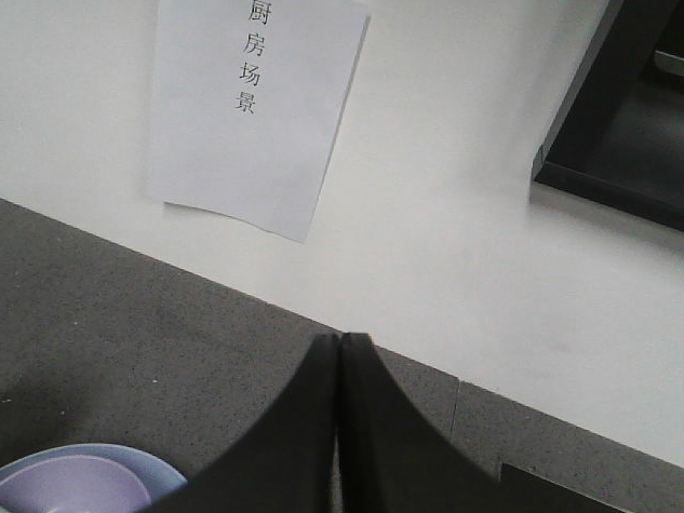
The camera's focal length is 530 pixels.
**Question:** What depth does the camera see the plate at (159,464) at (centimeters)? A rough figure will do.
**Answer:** 48 centimeters, roughly.

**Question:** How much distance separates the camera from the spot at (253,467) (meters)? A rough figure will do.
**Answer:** The depth is 0.07 meters.

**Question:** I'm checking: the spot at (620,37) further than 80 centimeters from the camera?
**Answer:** no

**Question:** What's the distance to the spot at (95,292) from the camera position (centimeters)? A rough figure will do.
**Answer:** Its depth is about 67 centimeters.

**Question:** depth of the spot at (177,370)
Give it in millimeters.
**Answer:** Around 605 millimeters.

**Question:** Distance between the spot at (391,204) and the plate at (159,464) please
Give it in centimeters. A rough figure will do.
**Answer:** About 35 centimeters apart.

